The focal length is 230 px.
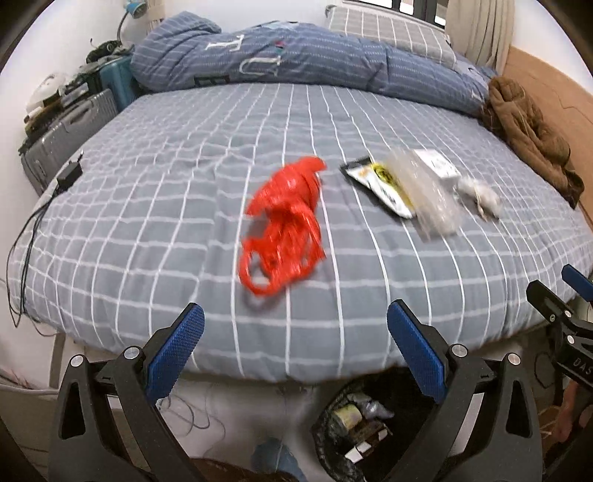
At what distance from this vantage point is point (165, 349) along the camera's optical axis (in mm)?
69

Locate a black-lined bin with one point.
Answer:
(352, 430)

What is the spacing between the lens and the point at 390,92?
671 millimetres

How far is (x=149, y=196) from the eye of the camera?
0.880ft

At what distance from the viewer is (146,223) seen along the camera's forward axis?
0.794 ft

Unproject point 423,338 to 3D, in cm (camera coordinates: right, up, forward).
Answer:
(5.1, -3.7, 7.4)

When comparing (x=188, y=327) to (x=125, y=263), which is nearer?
(x=188, y=327)

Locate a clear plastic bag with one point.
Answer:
(430,197)

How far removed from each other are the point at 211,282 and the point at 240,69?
32.28 inches

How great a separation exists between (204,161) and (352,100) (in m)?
0.53

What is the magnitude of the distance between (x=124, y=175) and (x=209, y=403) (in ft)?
2.08

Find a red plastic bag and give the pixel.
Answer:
[285,226]

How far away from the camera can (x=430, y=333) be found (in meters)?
0.07

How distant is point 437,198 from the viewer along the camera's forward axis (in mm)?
227

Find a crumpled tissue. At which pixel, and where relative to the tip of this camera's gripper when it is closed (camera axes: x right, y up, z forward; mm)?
[478, 193], offset (289, 114, 135)

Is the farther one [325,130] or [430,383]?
[325,130]

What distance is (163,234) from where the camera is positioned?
236 millimetres

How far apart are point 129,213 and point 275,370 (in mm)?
267

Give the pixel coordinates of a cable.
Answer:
(29, 244)

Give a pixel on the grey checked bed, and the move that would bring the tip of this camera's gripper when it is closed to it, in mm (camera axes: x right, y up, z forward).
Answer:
(148, 208), offset (-193, 82, 126)

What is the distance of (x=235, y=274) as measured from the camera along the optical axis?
205 mm

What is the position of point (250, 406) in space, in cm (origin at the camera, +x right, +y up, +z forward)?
(-12.5, -46.5, 52.4)

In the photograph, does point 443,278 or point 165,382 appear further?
point 443,278
